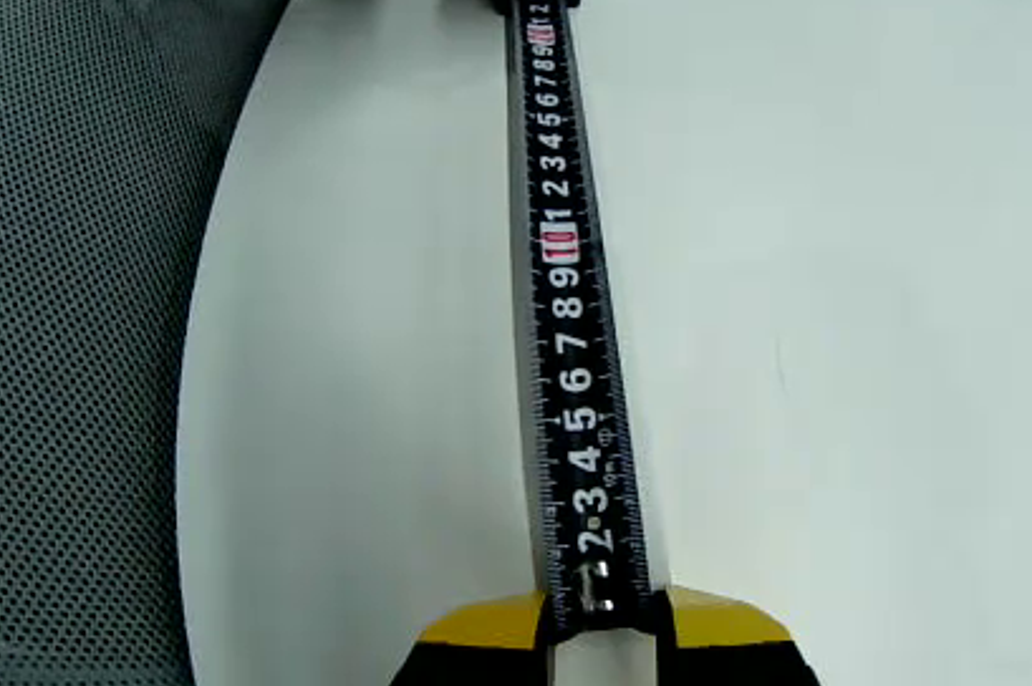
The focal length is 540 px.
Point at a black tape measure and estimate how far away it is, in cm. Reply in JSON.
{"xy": [581, 477], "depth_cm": 12.5}
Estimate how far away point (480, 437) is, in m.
0.138
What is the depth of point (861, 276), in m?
0.151
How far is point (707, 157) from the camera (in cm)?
16.7
